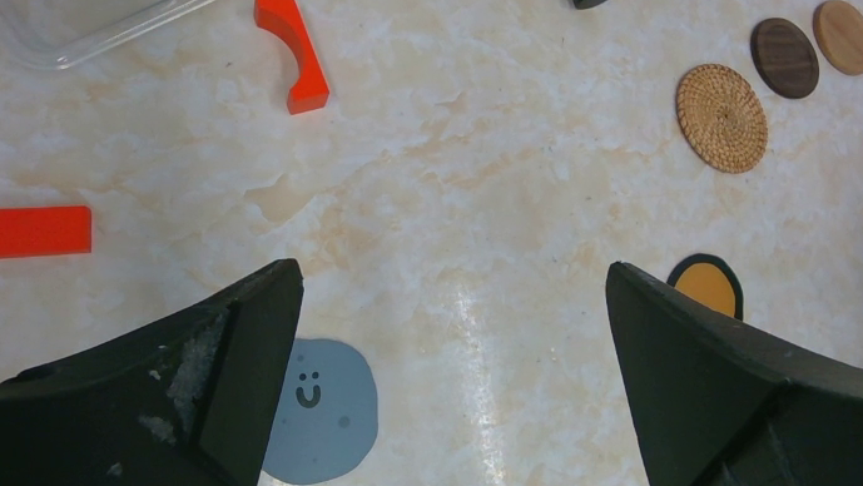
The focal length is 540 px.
Q: The grey-blue coaster at pixel [325, 429] — how far ahead of the fingertips along the approach axis? I need it in centimeters. Digits only.
A: 2.6
Q: The red block at pixel [48, 231] — how far ahead of the fingertips along the approach axis? I need it in centimeters. Digits only.
A: 9.6
Q: The black-and-yellow coaster at pixel [704, 278] — how far ahead of the fingertips along the approach axis? I need it in centimeters. Digits only.
A: 16.7
Q: Could you tell me how far to the left or right the red block at pixel [48, 231] is from the fingers? I need it in centimeters. Digits only. Count right as positive.
A: -21.8
Q: can u tell if the black-and-yellow coaster at pixel [704, 278] is left or right of gripper
A: right
Q: Right or left: which way to slide the gripper toward the grey-blue coaster at pixel [325, 429]?
A: left
